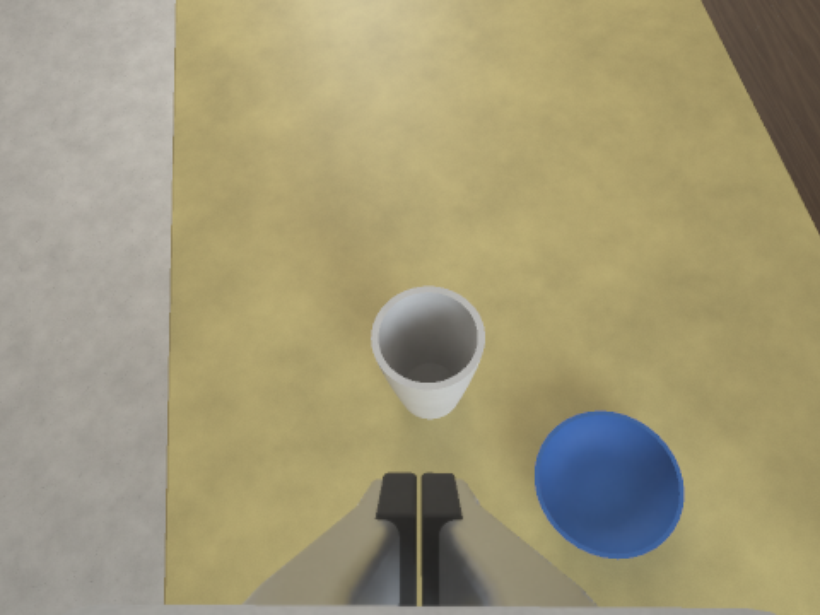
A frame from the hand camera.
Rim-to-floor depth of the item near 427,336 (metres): 0.09
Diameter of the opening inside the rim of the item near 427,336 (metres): 0.06
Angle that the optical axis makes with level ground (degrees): 63
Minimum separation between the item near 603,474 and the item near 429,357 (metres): 0.06
